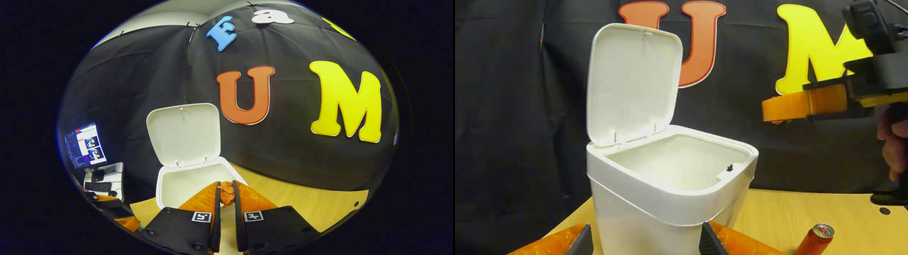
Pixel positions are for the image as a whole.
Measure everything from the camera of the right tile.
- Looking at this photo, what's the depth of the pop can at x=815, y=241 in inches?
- It's roughly 14.2 inches from the lens.
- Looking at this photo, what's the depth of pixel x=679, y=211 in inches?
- Roughly 8.1 inches from the viewpoint.
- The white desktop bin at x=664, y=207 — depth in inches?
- Maybe 8.3 inches.
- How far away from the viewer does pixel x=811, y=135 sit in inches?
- About 24.2 inches.
